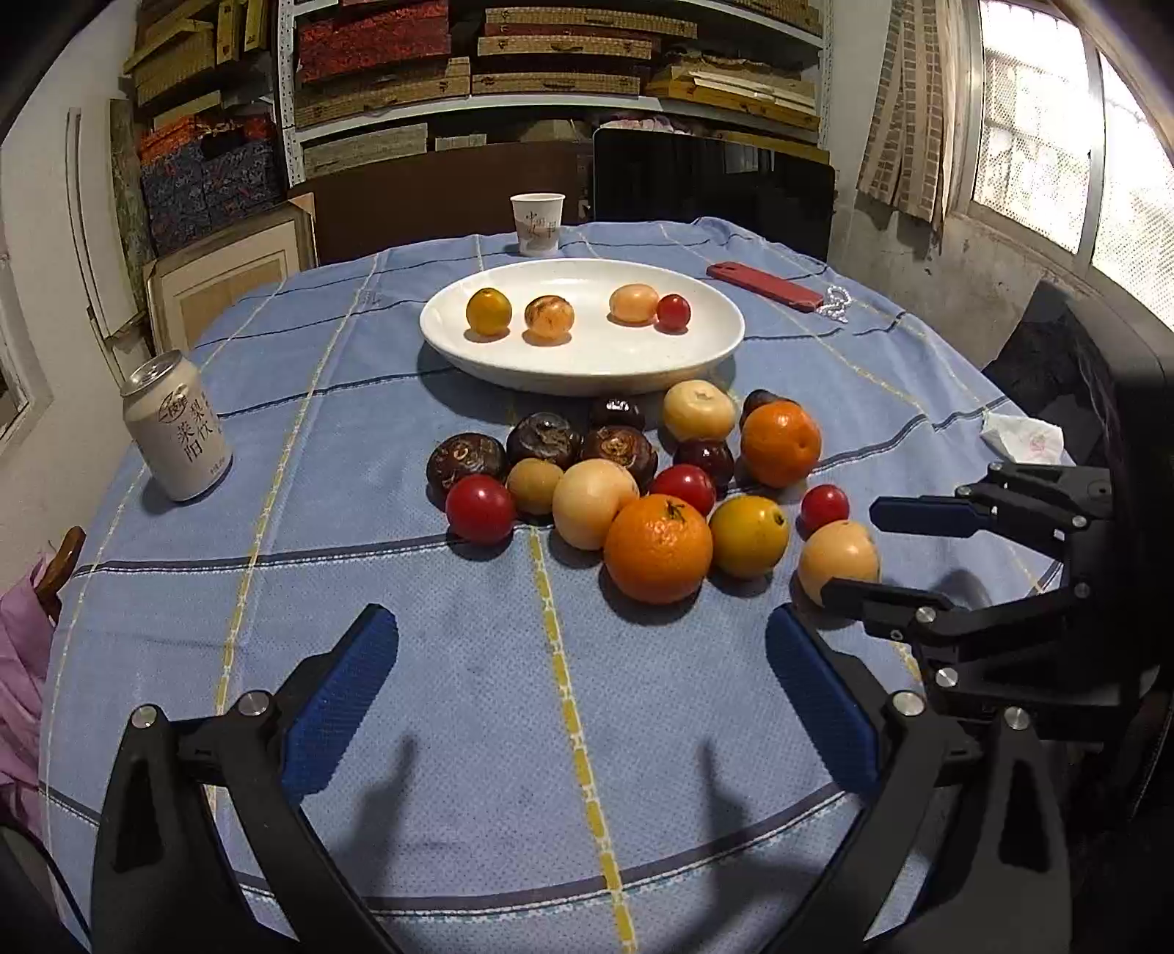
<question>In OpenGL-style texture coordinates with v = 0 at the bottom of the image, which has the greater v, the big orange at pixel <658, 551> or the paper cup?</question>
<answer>the paper cup</answer>
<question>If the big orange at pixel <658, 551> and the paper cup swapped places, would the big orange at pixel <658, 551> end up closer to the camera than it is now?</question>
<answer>no</answer>
